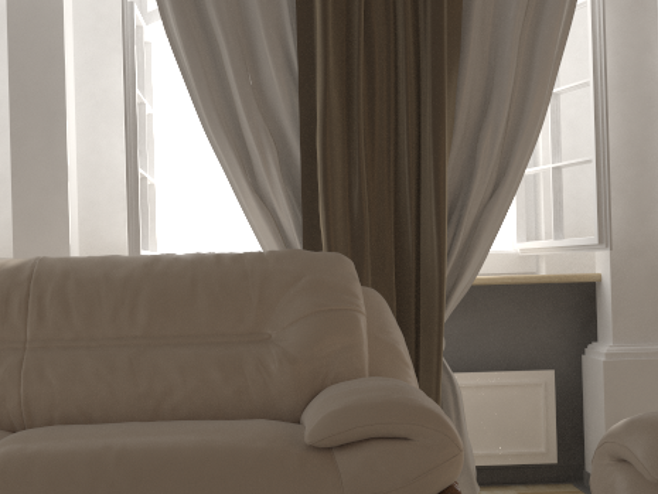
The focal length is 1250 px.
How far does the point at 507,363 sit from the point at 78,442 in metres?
2.42

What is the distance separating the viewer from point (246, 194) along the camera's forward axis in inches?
161

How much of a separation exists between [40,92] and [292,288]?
5.09 feet

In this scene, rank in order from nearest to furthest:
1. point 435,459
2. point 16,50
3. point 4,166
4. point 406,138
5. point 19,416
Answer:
point 435,459
point 19,416
point 406,138
point 16,50
point 4,166

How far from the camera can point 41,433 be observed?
2.85 meters

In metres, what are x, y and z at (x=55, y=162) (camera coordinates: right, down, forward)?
(-0.96, -0.30, 4.41)

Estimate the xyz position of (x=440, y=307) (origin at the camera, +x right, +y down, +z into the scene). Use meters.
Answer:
(0.35, 0.19, 3.98)

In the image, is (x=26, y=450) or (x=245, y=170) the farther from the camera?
(x=245, y=170)

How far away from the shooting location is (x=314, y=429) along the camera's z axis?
8.99 ft

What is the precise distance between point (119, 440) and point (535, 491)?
2291 millimetres

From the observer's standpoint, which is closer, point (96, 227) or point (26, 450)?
point (26, 450)

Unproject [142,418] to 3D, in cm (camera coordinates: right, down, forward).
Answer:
(-48, 44, 321)

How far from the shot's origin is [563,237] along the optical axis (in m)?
4.63

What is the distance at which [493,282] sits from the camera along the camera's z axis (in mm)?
4596

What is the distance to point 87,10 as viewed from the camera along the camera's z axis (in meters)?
4.80

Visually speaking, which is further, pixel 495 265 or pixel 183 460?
pixel 495 265

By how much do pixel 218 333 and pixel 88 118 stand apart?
69.4 inches

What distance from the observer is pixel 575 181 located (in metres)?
4.87

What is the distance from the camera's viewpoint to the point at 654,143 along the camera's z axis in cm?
451

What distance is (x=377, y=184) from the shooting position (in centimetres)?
405

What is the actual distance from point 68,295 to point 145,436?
672 mm

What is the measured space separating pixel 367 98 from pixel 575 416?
1609mm

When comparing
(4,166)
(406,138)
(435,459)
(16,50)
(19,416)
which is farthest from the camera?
(4,166)
